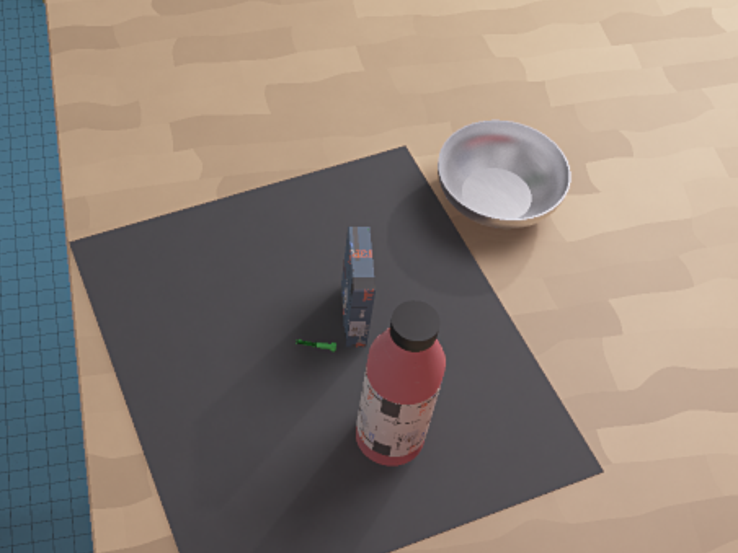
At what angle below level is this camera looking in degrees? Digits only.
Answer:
54
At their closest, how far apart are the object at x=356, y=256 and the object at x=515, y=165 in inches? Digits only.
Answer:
3.8
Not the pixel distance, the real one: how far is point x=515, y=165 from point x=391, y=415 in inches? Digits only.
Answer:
12.5
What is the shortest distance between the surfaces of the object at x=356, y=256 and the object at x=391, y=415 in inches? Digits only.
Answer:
2.0
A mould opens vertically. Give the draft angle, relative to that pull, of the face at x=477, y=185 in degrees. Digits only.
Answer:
90
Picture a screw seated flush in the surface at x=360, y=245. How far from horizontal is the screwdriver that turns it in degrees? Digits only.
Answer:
89
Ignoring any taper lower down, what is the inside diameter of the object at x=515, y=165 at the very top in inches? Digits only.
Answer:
4.2
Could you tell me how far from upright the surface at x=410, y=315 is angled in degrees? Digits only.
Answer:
90
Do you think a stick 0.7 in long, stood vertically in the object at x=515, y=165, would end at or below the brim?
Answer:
Yes
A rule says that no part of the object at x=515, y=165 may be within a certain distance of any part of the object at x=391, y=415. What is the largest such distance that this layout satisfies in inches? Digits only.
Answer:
6.7
